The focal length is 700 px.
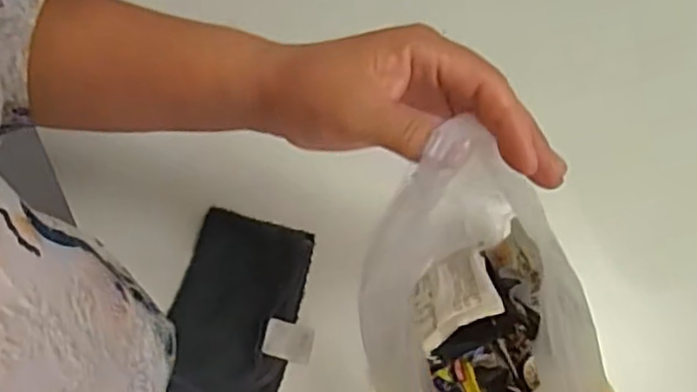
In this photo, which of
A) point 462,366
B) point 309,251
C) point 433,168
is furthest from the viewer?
point 309,251

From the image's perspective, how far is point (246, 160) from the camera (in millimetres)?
595

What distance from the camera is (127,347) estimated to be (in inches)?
14.11

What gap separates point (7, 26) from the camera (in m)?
0.330

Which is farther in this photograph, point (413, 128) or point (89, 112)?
point (89, 112)

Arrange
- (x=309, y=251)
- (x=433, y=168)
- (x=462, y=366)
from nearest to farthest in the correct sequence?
(x=433, y=168) < (x=462, y=366) < (x=309, y=251)

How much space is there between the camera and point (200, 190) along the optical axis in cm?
60.3

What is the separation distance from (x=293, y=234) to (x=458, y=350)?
171 millimetres

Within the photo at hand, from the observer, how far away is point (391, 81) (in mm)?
311

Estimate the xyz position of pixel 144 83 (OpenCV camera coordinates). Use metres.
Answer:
(-0.103, -0.056, 0.352)

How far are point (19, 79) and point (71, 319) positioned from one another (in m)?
0.129

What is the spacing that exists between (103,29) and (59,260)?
0.394ft

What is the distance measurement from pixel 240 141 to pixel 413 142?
1.067 feet

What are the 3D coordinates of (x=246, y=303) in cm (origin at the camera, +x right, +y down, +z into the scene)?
(-8.5, 8.9, 57.6)

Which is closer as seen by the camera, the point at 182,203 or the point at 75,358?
the point at 75,358

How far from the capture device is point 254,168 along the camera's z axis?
1.958 feet

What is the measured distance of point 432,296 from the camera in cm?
53.9

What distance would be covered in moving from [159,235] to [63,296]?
0.315m

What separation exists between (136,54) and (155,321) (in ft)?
0.485

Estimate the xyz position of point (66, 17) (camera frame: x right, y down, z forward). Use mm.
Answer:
(-143, -90, 357)

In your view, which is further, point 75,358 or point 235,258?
point 235,258

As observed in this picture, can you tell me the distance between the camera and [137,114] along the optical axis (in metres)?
0.376

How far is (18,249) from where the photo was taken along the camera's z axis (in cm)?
28.0
